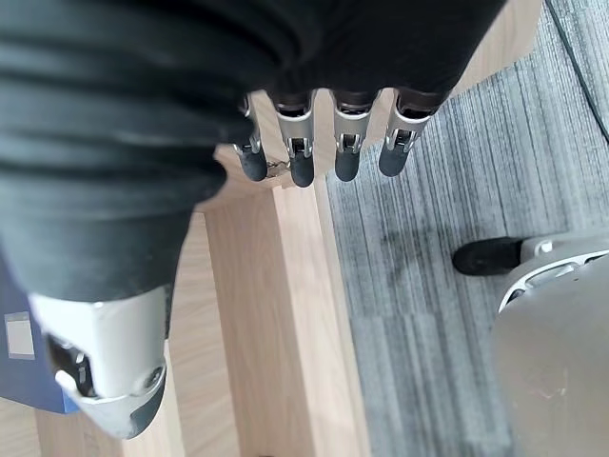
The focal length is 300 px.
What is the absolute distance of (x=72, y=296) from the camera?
0.152 ft

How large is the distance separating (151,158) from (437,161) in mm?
634

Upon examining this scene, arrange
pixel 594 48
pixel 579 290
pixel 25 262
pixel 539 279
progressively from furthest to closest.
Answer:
pixel 594 48, pixel 539 279, pixel 579 290, pixel 25 262

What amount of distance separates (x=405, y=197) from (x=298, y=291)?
0.305m

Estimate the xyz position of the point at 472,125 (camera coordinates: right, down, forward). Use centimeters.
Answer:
(33.6, -21.6, 54.9)

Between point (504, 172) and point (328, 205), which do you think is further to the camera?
point (328, 205)

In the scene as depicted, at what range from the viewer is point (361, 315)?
67.2 centimetres

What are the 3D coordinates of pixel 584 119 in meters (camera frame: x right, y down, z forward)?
(0.471, -0.197, 0.467)

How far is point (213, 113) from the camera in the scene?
1.96 inches

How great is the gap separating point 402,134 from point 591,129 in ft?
1.817

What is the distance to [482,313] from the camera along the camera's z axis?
1.801 feet

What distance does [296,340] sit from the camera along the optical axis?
26.68 inches

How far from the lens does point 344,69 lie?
2.77 inches

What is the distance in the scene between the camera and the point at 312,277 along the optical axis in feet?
2.160

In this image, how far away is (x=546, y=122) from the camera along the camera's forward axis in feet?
1.619

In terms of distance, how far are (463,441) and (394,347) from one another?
20.3 cm

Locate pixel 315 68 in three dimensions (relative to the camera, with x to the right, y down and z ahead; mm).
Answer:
(6, -41, 70)

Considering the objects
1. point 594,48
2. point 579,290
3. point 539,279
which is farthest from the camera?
point 594,48

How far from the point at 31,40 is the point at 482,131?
0.657m

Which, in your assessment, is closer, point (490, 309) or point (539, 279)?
point (539, 279)

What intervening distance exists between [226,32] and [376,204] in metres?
0.636

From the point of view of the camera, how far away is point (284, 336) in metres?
0.691

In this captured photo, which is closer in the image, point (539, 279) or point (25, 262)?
point (25, 262)
